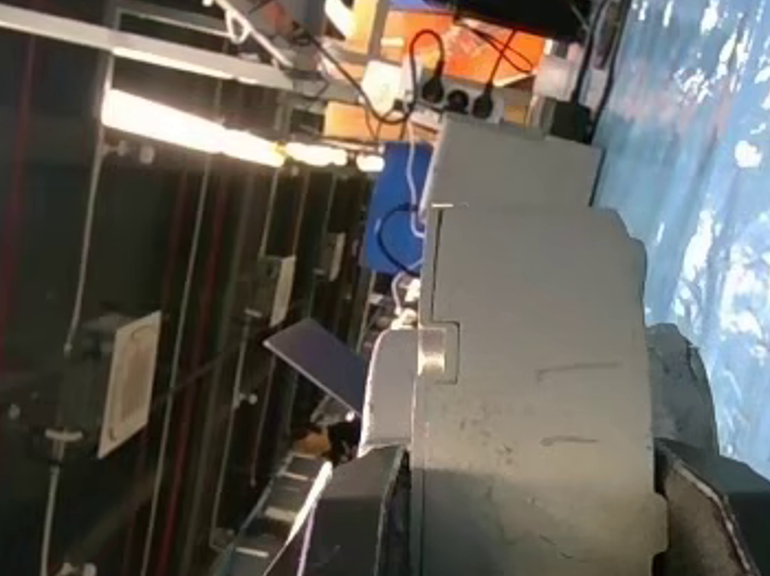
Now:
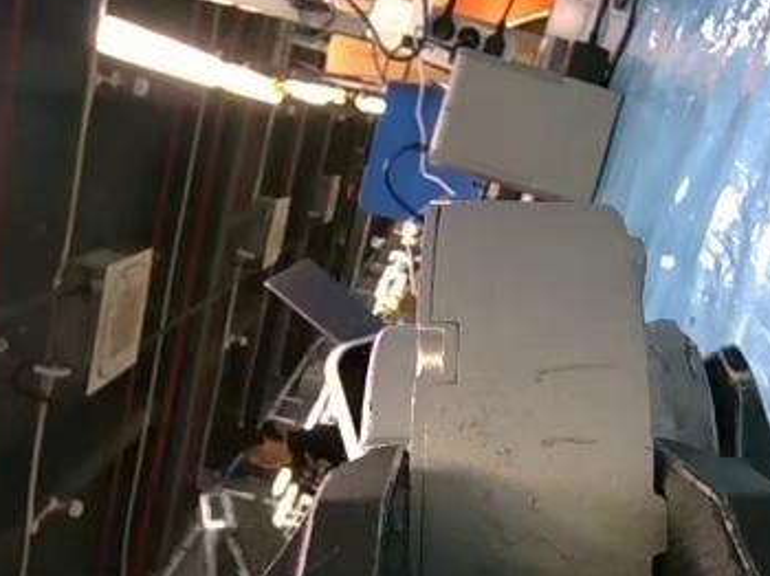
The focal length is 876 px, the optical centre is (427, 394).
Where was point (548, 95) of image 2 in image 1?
[532, 152]
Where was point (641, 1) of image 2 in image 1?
[618, 60]
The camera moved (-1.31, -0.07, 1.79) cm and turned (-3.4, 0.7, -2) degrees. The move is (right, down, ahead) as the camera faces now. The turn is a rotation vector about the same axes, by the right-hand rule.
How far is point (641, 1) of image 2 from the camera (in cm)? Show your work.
Same point in image 1: (618, 60)
Lens distortion: small
Without the rotation = (618, 60) rotated by (3.4, -0.7, 2) degrees = (624, 7)
Disparity in x = 624 - 641 = -17 px
Pixels from centre = 624 - 427 = 197 px
Depth = (focal length × move right - pixels from centre × move ahead) / disparity = (876 × (-1.31) - 197 × 1.79) / (-17) = (-1147.56 - 352.63) / (-17) = -1500.19 / (-17) = 88.2 cm
